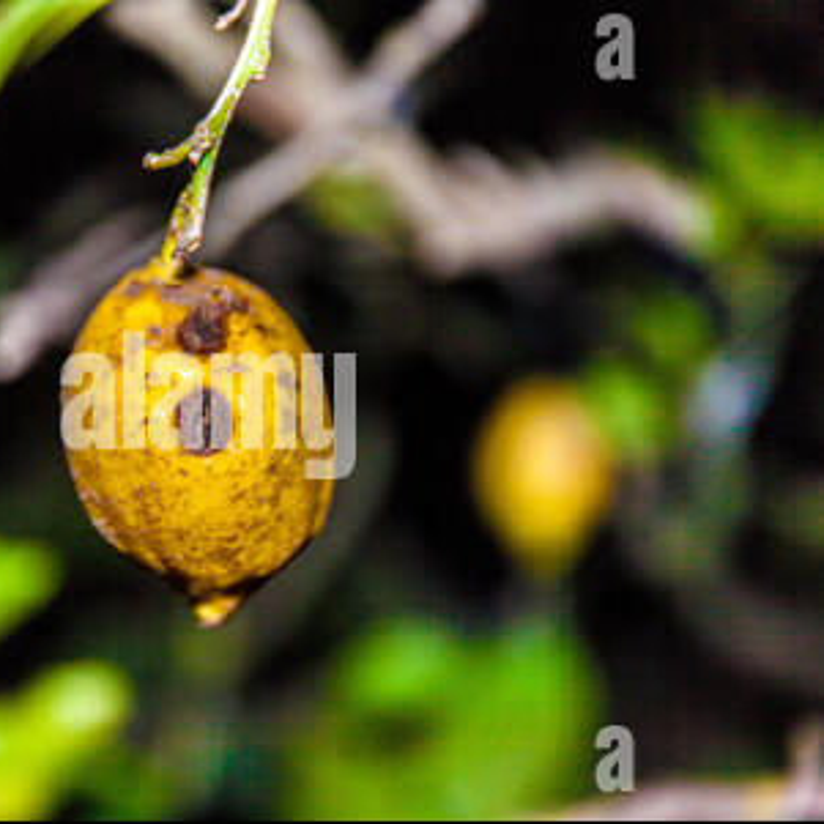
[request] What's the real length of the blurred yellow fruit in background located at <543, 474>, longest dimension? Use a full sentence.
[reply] The longest measurement of the blurred yellow fruit in background located at <543, 474> is around 7.4 cm.
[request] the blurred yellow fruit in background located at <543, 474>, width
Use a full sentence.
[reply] The blurred yellow fruit in background located at <543, 474> has a width of 5.2 cm.
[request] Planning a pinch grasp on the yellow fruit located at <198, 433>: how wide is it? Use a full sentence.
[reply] The physical width of the yellow fruit located at <198, 433> comes out to 5.7 cm.
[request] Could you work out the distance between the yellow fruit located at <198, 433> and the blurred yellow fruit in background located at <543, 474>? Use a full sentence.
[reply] The blurred yellow fruit in background located at <543, 474> lies at a distance from the yellow fruit located at <198, 433> of about 33.5 cm.
